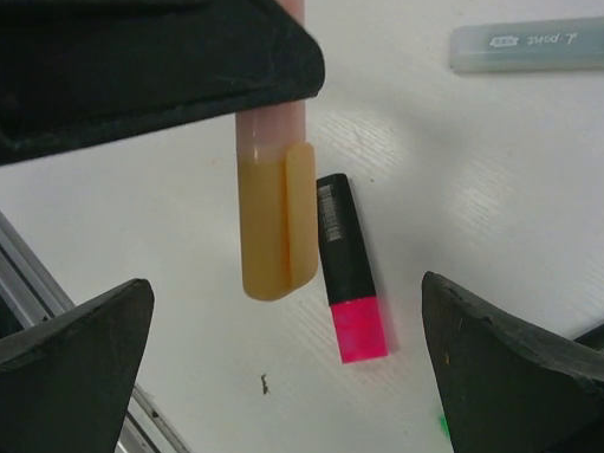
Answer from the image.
What's the distance from my viewpoint to the pink cap near (361, 331) in cm? Digits only.
Answer:
24.7
Find which of the spot at pixel (171, 189) and the spot at pixel (281, 433) lies farther from the camera.
Answer:
spot at pixel (171, 189)
From this vantage point, how far off is the spot at pixel (593, 21) in cm? Digits only.
Answer:
22.0
Range to the spot at pixel (481, 392) in cm? Digits only.
Answer:
9.9
